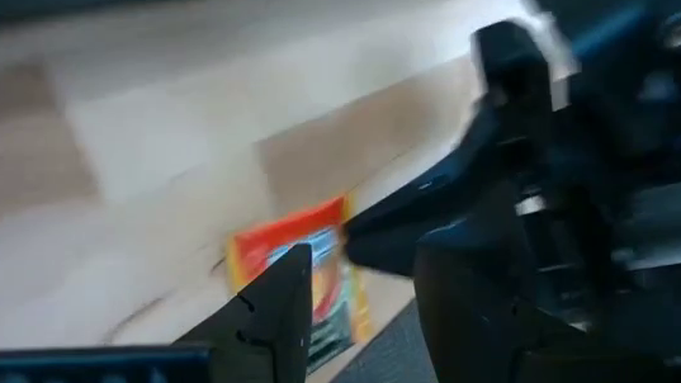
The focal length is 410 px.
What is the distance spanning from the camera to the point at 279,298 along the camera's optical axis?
0.075m

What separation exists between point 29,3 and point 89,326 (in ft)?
0.297

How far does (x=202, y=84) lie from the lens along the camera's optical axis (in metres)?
0.137

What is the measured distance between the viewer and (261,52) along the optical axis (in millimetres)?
150

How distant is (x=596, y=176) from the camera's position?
0.122m

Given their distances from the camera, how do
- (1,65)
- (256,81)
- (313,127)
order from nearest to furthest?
(1,65), (256,81), (313,127)

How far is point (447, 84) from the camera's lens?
23.1 centimetres

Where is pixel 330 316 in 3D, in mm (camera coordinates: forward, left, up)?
(193, 5, -59)

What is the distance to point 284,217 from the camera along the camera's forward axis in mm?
167

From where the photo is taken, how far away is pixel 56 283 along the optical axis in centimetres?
11.6

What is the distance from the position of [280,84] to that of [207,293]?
0.083m

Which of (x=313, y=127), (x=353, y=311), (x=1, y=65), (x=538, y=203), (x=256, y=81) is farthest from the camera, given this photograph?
(x=353, y=311)

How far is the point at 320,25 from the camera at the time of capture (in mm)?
166

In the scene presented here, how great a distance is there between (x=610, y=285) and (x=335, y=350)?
127 mm

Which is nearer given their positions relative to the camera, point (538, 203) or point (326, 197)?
point (538, 203)

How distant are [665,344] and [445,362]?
0.145 feet

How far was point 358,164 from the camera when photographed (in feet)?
0.629

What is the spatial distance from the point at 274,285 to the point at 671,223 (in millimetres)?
102

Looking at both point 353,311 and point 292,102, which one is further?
point 353,311

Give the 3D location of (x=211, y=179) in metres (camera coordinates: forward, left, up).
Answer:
(0.143, 0.046, 0.004)

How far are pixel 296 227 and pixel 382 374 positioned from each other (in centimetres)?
11.0

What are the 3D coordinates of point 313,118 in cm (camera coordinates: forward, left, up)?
(17.1, 1.1, 3.0)

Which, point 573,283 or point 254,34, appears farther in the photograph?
point 254,34
